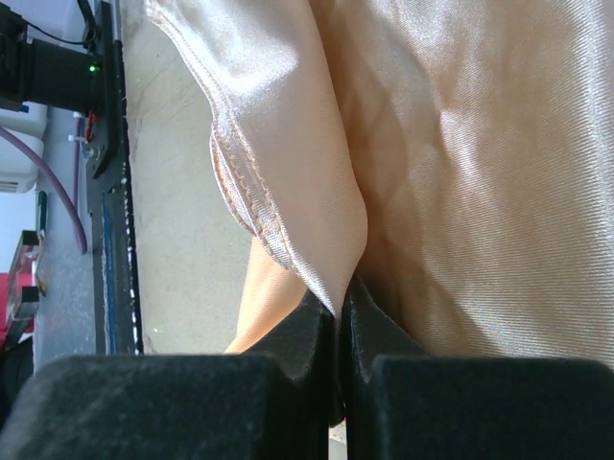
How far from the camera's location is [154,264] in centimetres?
33.4

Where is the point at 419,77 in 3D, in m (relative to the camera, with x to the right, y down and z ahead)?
(0.037, -0.051, 0.135)

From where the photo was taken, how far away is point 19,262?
2.863 ft

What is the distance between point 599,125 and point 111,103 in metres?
0.45

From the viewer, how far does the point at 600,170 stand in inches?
3.46

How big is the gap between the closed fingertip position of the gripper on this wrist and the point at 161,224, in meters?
0.21

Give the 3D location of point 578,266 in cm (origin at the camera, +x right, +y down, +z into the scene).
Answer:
(6.3, 0.9, 9.1)

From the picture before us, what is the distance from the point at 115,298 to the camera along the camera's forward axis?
401 millimetres

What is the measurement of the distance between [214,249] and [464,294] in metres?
0.17

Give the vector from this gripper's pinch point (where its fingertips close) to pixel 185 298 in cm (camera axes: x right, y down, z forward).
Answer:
(-9.1, 2.8, 13.2)

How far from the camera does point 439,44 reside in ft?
0.42

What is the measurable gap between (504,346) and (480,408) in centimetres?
8.7

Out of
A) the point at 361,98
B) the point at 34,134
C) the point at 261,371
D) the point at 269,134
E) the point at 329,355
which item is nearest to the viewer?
the point at 261,371

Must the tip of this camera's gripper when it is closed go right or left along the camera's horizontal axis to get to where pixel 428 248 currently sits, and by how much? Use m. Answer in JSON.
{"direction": "right", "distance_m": 0.026}

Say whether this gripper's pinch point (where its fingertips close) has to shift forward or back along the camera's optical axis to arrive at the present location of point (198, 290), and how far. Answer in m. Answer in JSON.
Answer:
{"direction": "forward", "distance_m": 0.116}

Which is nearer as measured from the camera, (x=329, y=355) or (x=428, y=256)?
(x=329, y=355)

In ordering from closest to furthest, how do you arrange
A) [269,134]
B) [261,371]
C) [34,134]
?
[261,371] < [269,134] < [34,134]

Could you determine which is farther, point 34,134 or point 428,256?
point 34,134

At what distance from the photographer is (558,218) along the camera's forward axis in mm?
96

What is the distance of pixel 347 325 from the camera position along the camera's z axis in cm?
9.5

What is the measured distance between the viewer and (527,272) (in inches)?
4.02

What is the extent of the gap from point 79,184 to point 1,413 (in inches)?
28.49

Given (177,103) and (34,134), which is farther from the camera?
(34,134)

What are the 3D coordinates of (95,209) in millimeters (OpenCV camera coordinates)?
(-229, -22, 472)

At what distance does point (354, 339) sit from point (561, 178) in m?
0.06

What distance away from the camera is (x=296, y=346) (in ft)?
0.27

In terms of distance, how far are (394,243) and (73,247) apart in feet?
1.74
